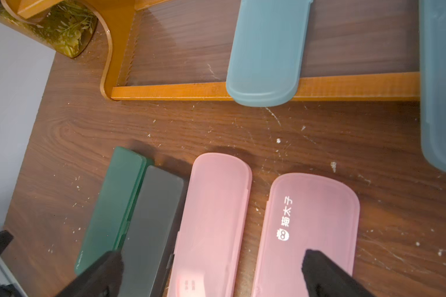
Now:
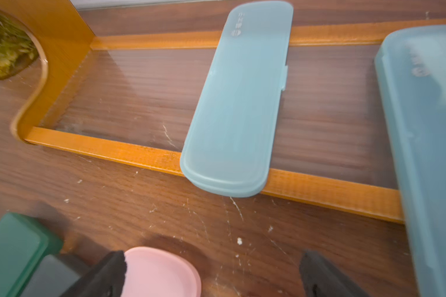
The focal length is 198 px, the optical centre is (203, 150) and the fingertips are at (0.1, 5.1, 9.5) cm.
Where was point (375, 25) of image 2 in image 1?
out of view
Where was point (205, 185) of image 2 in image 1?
[246, 100]
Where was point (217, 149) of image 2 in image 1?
[253, 71]
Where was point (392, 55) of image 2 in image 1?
out of view
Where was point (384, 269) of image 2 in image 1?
[401, 142]
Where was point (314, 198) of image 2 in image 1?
[338, 94]
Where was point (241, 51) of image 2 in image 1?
out of view
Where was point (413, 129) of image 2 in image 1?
[438, 8]
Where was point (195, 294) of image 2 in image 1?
[247, 176]
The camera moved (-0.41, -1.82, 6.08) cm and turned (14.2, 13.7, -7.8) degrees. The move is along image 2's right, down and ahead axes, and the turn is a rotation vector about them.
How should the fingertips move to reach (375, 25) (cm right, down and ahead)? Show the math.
Same point in image 1: out of view, so can't triangulate
Depth by eye ~ 20.3 cm
Right of the camera ~ 17.7 cm
Down from the camera ~ -12.1 cm
Offset = (right, down, depth) - fingertips = (17.7, -12.1, 20.3) - (0.1, 5.1, 9.5) = (17.6, -17.2, 10.8) cm
If I closed now, would that point be between the fingertips? no
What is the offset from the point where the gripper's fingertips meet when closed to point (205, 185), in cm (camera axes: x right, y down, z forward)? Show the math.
Same point in image 1: (246, 100)
Lens distortion: small, but non-square pixels can throw off triangulation
Depth by eye ~ 15.6 cm
Right of the camera ~ 0.2 cm
Down from the camera ~ 2.5 cm
Offset = (right, down, depth) - fingertips = (0.2, 2.5, 15.6) - (0.1, 5.1, 9.5) = (0.1, -2.6, 6.1) cm
If I closed now, would that point be between the fingertips? no
